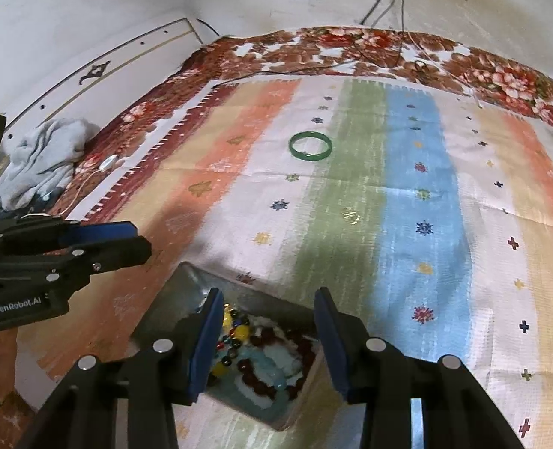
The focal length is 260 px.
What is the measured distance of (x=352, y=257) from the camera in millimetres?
279

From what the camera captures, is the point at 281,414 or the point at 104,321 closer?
the point at 281,414

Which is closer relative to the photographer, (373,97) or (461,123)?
(461,123)

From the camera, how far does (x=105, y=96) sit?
71.1 centimetres

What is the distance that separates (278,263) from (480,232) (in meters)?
0.26

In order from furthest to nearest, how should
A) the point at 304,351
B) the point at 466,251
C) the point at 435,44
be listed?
the point at 435,44 → the point at 466,251 → the point at 304,351

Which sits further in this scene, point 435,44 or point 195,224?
point 435,44

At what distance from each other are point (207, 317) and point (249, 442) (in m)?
0.17

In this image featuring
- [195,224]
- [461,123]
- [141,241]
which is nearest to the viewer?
[141,241]

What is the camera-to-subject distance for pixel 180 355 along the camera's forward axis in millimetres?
73

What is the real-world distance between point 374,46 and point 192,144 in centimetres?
74.6

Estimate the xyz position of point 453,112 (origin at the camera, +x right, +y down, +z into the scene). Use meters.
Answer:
(0.400, -0.256, 0.455)

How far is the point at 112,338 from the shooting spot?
242 mm

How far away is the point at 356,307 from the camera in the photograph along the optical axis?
0.790 feet

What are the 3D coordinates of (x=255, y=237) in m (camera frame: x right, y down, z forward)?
(-0.026, 0.016, 0.319)

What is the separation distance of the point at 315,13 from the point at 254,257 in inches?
41.61

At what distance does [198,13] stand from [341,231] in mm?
1312

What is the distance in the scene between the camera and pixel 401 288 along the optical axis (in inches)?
9.53

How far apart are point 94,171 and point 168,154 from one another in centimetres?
20.4

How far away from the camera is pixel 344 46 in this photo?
755 millimetres

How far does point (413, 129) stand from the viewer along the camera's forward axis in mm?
423

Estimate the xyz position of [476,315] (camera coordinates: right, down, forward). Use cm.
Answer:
(20.2, 8.9, 19.6)

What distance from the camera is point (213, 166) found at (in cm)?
43.2
